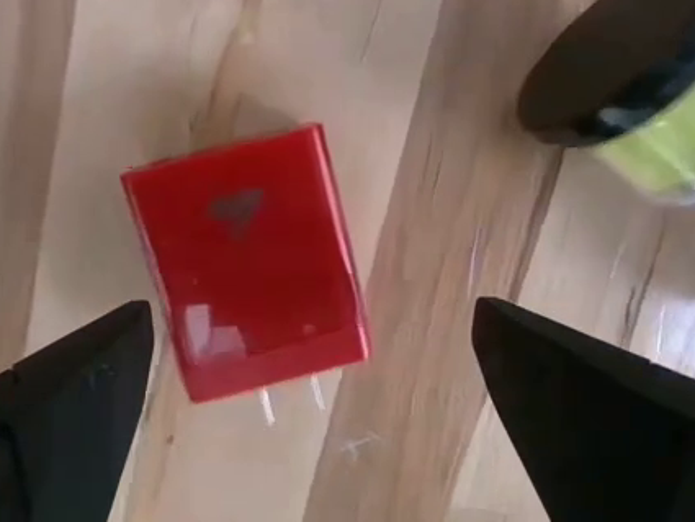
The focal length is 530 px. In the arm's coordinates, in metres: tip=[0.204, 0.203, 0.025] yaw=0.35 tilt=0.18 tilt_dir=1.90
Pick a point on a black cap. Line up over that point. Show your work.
Black cap: at (650, 36)
Going straight down, the gripper lands at: (323, 311)
Error right in the image ≈ 0.062 m
Error up in the image ≈ 0.057 m
Image right, in the arm's axes = (cos(yaw), sin(yaw)) = (cos(0.35), sin(0.35)) = (0.939, 0.343)
Image up, in the arm's axes = (-sin(yaw), cos(yaw)) = (-0.343, 0.939)
Move = error right * image right + error up * image up = 0.062 * (0.939, 0.343) + 0.057 * (-0.343, 0.939) = (0.039, 0.075) m
Goal = tip + move = (0.204, 0.203) + (0.039, 0.075) = (0.243, 0.278) m
Length of the move = sqrt(0.039^2 + 0.075^2) = 0.085 m
Lined up already (within 0.02 m)? 0.085 >= 0.02, so no
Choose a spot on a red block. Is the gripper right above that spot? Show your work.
Red block: at (236, 205)
Going straight down, the gripper lands at: (323, 311)
Error right in the image ≈ -0.018 m
Error up in the image ≈ 0.024 m
Image right, in the arm's axes = (cos(yaw), sin(yaw)) = (cos(0.35), sin(0.35)) = (0.939, 0.343)
Image up, in the arm's axes = (-sin(yaw), cos(yaw)) = (-0.343, 0.939)
Move = error right * image right + error up * image up = -0.018 * (0.939, 0.343) + 0.024 * (-0.343, 0.939) = (-0.025, 0.016) m
Goal = tip + move = (0.204, 0.203) + (-0.025, 0.016) = (0.179, 0.219) m
Length of the move = sqrt((-0.025)^2 + 0.016^2) = 0.030 m
Lined up (within 0.02 m)? 0.030 >= 0.02, so no
